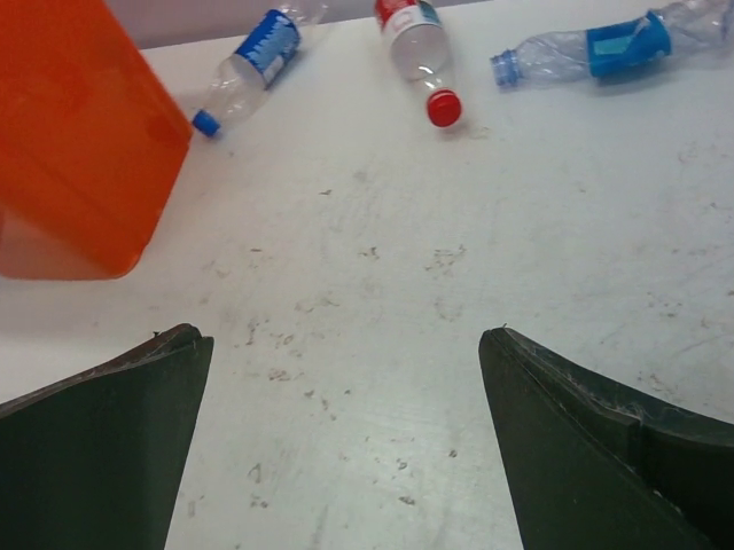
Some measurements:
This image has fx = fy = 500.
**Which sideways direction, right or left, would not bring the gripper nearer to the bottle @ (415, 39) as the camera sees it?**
left

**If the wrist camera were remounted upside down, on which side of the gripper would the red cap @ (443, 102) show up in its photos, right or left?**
left

